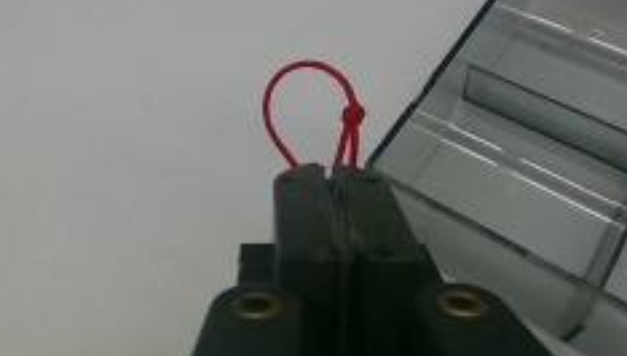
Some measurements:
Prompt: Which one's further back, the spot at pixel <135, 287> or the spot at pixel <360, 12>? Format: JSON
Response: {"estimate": "spot at pixel <360, 12>"}

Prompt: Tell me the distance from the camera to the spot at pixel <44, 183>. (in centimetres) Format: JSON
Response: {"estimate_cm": 20.2}

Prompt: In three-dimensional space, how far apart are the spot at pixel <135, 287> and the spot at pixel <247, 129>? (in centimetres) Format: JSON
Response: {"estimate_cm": 6.8}

